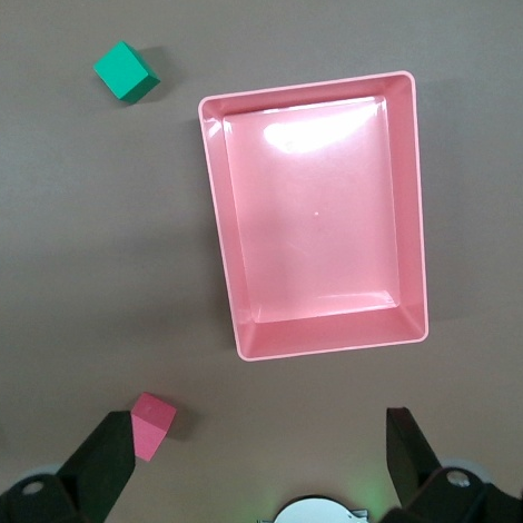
Relative to the gripper's fingertips, the pink bin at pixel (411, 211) is positioned 166 mm to the right, 73 mm up and 379 mm forward.
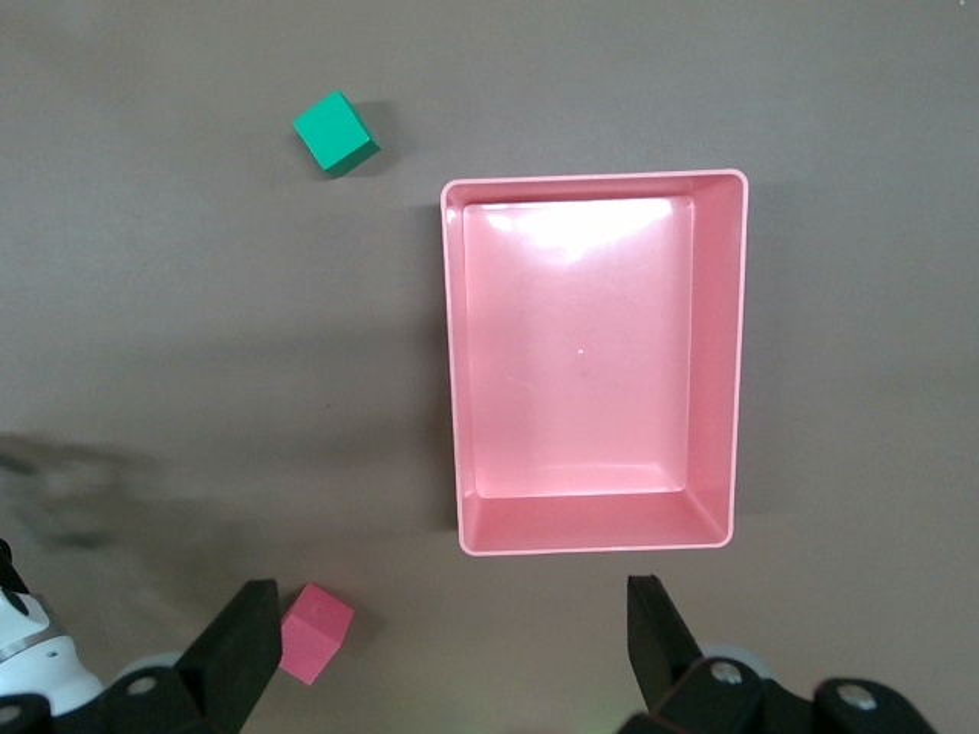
Relative to the gripper's fingertips, the pink bin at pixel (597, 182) is positioned 98 mm to the right, 173 mm up and 332 mm forward.
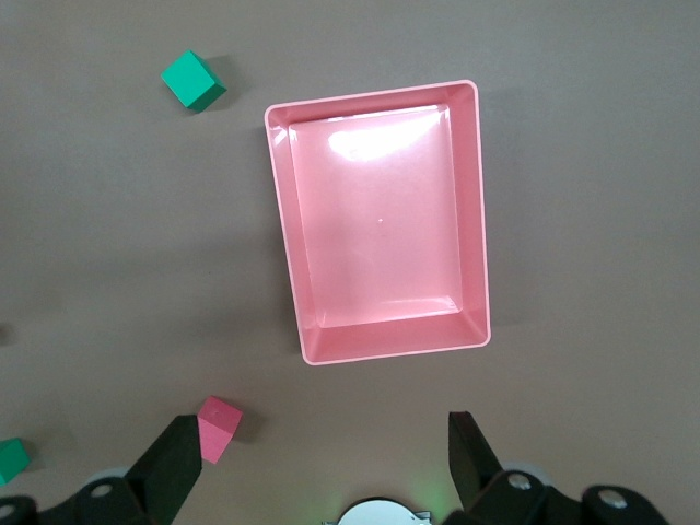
Relative to the gripper's fingertips, the bin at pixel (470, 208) is positioned 163 mm to the right, 87 mm up and 379 mm forward.
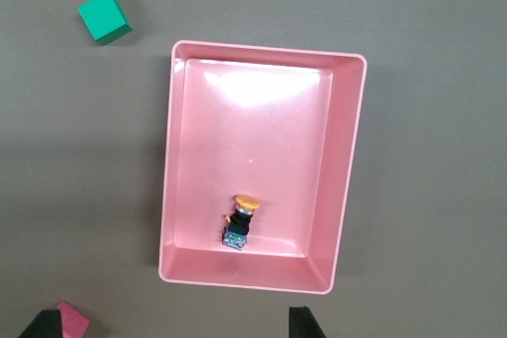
Relative to the gripper's fingertips, the bin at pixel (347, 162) is positioned 201 mm to the right, 35 mm up and 335 mm forward.
